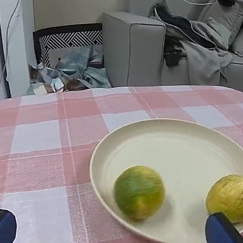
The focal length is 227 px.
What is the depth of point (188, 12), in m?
1.437
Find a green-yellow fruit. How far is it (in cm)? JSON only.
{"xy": [139, 193], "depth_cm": 18.1}
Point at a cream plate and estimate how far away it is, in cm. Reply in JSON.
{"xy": [153, 144], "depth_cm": 29.6}
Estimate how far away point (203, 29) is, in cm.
112.3
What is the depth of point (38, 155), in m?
0.288
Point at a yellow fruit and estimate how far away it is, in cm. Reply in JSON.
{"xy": [231, 198], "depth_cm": 17.6}
